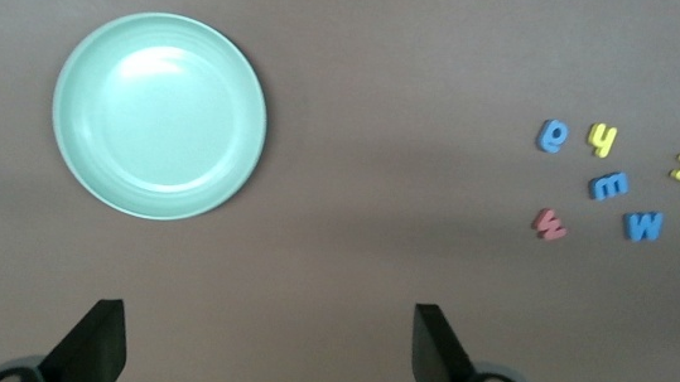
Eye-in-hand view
Operator: For the pale mint-green plate, is its width over 8.5 centimeters?
Robot: yep
